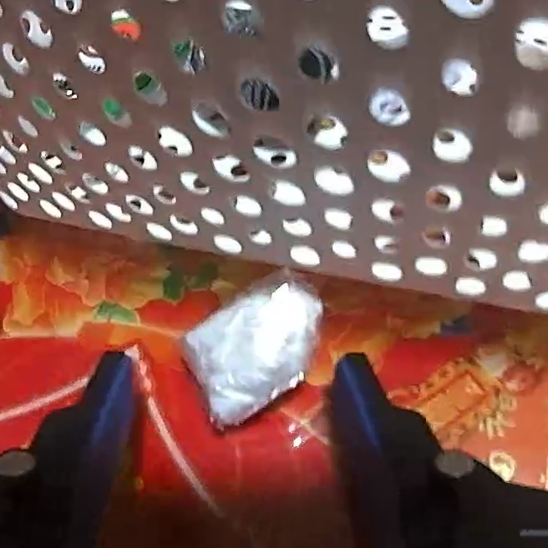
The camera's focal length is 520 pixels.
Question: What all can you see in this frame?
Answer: A small shiny white packet-like item, a pale wall full of holes, a red and orange patterned surface, and two dark gripper fingers.

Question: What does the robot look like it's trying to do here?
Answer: Probably picking up the small white item

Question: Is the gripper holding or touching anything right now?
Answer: No, the jaws are open and don't appear to be holding anything.

Question: How wide does the small white soft packet at (254, 352) measure?
Answer: Approximately 37 millimetres

